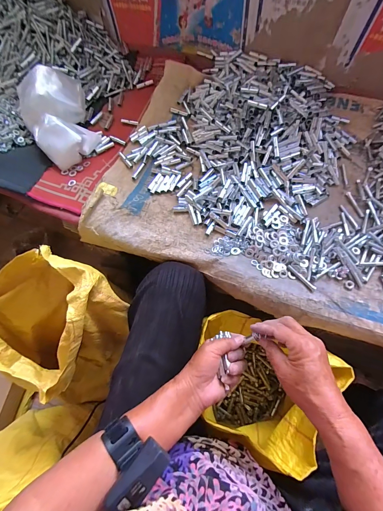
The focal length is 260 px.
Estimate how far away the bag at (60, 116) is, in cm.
54.5
